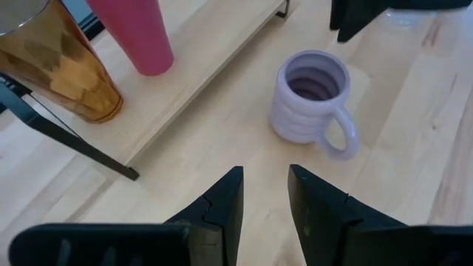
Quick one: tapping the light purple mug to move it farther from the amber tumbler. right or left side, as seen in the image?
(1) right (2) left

(2) left

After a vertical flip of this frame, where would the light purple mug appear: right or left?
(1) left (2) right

(2) right

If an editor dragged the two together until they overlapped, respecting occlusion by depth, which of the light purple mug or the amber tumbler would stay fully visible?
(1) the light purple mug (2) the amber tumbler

(2) the amber tumbler

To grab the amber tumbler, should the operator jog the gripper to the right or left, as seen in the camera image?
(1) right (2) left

(2) left

